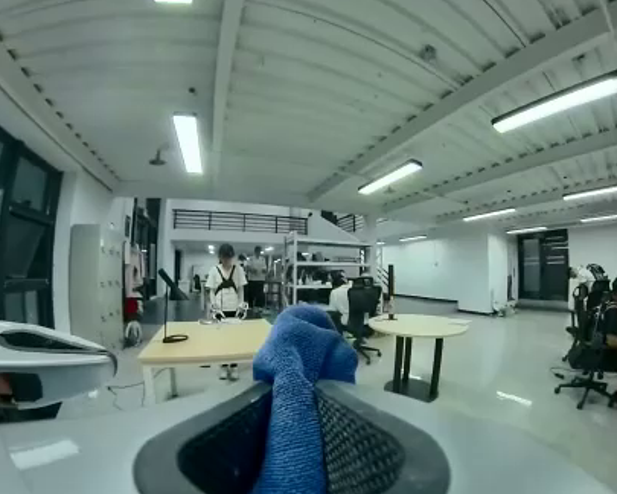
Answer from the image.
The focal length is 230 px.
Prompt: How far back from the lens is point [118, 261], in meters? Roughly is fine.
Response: roughly 2.71 m

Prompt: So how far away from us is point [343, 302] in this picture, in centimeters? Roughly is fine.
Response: roughly 298 cm

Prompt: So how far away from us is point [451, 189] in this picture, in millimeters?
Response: roughly 3632 mm

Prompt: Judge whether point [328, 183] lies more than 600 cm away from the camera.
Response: no

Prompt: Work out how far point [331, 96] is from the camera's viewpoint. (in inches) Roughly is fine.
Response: roughly 76 in

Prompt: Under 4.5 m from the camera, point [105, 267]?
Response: yes

